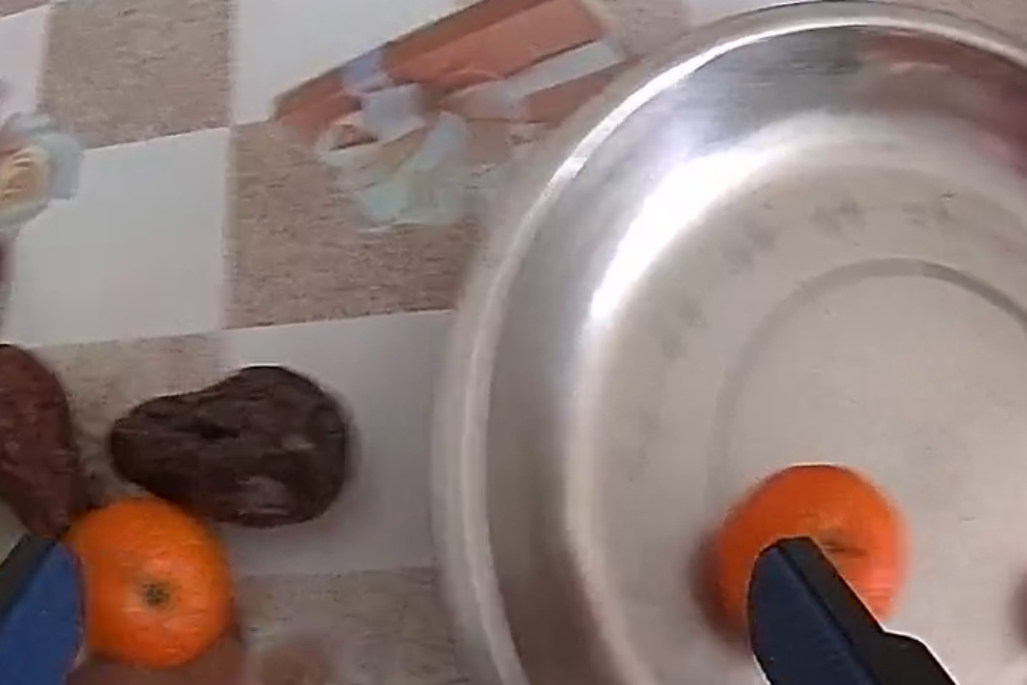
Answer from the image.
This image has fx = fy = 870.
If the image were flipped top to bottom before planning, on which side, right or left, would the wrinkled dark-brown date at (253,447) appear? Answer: left
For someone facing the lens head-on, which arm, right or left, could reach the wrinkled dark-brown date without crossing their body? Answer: right
